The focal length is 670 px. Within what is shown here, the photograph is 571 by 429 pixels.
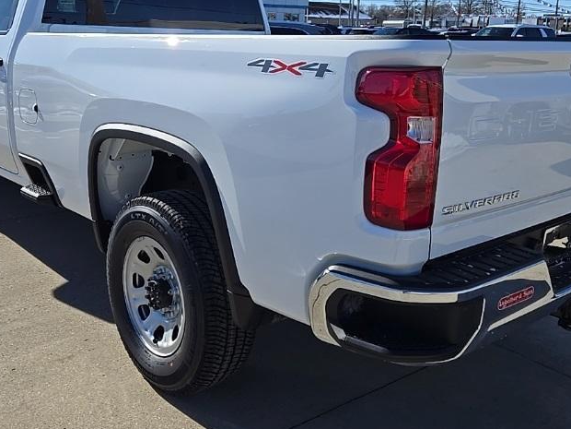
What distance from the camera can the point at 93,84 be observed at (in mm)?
3074

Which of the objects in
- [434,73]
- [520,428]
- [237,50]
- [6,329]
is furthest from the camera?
[6,329]

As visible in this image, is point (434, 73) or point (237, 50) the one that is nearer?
point (434, 73)

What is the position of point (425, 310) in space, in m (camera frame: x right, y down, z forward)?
(0.43, 0.29, 2.08)

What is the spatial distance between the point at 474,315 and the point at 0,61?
3143mm

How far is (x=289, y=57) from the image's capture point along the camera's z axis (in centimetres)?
218

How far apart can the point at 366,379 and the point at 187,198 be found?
124 centimetres

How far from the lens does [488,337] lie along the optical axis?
2.21 m

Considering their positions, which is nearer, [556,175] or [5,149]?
[556,175]

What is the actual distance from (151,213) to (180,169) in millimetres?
649

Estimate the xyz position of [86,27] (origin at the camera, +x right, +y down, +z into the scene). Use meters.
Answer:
(-1.22, -1.14, 3.97)

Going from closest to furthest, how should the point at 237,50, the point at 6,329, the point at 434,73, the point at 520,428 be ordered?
the point at 434,73 → the point at 237,50 → the point at 520,428 → the point at 6,329

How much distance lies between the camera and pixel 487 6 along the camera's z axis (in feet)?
254

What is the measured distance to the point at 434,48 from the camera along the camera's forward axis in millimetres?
1971

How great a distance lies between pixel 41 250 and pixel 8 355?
1.53m

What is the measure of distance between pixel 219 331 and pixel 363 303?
0.71 m

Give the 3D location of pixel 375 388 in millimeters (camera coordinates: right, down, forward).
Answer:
(414, 799, 3166)

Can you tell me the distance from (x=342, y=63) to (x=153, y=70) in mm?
1032

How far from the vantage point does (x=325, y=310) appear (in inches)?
86.4

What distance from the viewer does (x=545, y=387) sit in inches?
126

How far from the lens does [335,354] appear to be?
11.4 ft

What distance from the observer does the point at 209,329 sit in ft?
8.81

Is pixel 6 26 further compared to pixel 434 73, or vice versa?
pixel 6 26
